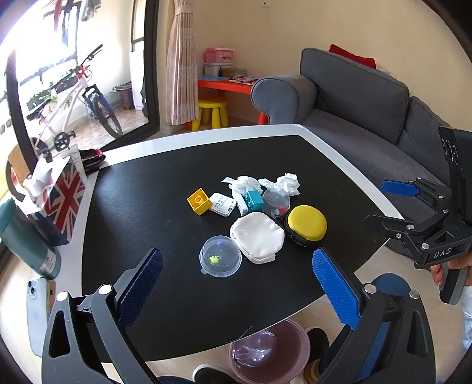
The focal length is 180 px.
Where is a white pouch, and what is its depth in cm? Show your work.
Location: (256, 234)
Endpoints: (237, 219), (275, 253)
Apparent span = √((275 − 237)² + (253 − 219)²) = 51 px
Actual span ≈ 8.0 cm
Distance from the camera = focal length × actual span / apparent span = 180 × 8.0 / 51 = 28.2 cm
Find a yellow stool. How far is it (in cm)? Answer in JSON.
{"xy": [217, 103], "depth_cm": 133.0}
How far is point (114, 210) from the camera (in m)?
0.295
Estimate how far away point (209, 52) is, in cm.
116.6
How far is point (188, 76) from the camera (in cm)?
108.2
